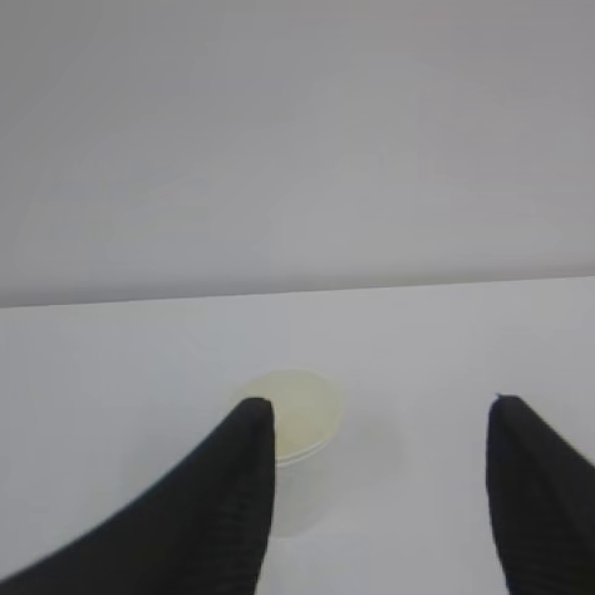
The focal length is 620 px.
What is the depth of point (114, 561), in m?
0.07
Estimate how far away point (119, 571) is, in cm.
6.9
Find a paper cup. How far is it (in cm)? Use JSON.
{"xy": [299, 432], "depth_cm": 36.2}
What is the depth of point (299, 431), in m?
0.36
